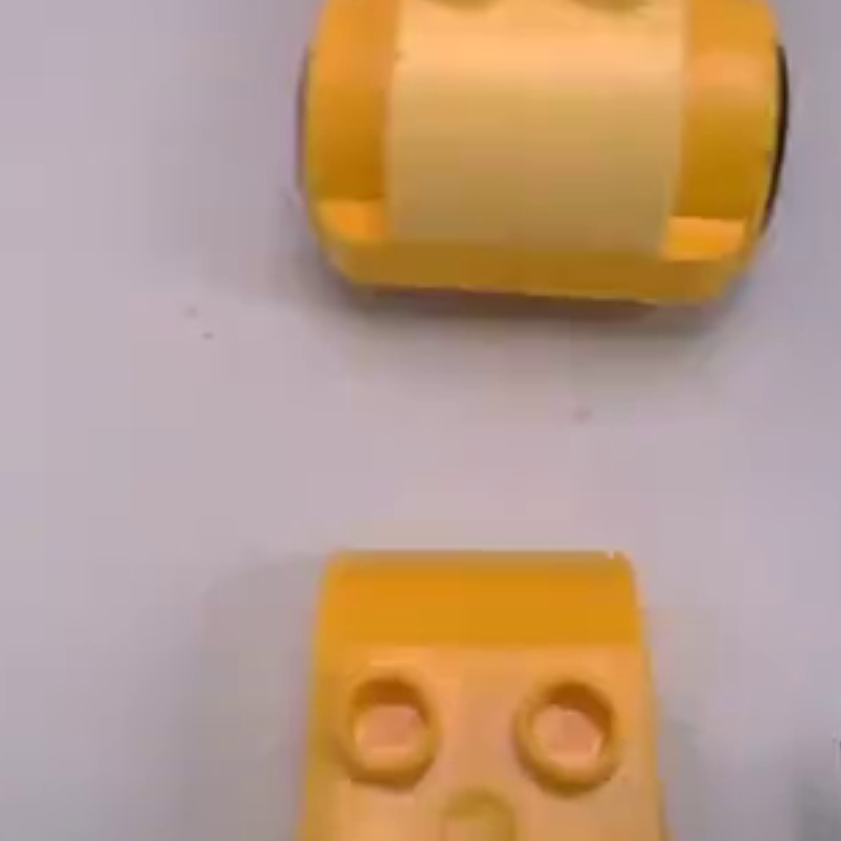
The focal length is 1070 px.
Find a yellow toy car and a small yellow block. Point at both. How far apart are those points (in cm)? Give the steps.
Yellow toy car: pixel (541, 149), depth ≈ 12.2 cm
Small yellow block: pixel (478, 771), depth ≈ 9.6 cm
Offset in the image plane ≈ 6.2 cm
Depth offset = 12.2 - 9.6 = 2.6 cm
Distance = sqrt(offset in the image plane^2 + depth offset^2) = sqrt(6.2^2 + 2.6^2) = 6.7 cm
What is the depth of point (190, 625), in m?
0.13
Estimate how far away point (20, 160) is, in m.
0.17
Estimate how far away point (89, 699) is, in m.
0.12
